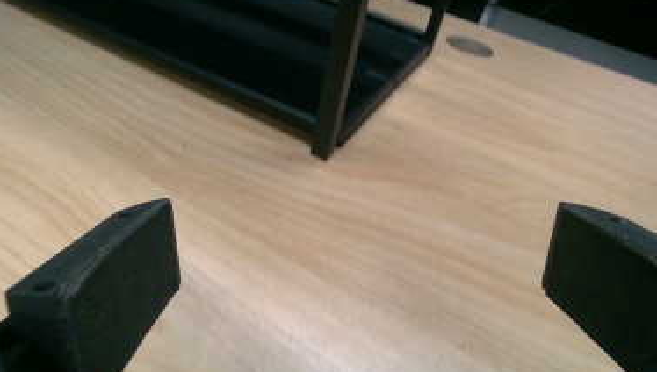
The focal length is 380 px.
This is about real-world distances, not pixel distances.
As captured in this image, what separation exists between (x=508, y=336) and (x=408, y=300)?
0.03 metres

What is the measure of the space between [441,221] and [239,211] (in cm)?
7.6

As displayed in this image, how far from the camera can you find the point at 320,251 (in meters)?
0.12

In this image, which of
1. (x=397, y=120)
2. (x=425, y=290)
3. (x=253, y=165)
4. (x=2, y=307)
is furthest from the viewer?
(x=397, y=120)

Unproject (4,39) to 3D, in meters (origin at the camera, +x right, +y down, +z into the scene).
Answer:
(-0.158, -0.072, 0.184)

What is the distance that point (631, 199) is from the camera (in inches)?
7.28

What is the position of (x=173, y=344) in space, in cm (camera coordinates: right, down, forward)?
(-3.9, 4.0, 9.4)

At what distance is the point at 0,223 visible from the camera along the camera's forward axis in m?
0.11

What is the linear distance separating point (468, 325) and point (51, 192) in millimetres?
137

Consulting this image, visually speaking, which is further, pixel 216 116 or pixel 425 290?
pixel 216 116

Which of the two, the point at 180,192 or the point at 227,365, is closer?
the point at 227,365

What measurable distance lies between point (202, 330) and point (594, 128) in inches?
9.95

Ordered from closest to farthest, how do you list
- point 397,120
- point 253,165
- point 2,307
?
point 2,307, point 253,165, point 397,120

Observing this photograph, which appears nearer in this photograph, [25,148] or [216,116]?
[25,148]

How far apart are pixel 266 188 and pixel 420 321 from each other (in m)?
0.07

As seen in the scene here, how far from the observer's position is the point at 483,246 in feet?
0.46

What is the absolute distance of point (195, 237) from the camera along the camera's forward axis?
11.9 centimetres

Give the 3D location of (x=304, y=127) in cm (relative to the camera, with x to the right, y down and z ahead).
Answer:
(-1.0, -2.6, 16.8)

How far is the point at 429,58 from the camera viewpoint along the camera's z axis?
0.890 feet

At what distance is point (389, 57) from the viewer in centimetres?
22.7

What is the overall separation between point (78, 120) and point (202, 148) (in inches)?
1.99

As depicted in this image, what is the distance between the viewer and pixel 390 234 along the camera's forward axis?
0.448 ft

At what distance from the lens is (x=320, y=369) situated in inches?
3.80
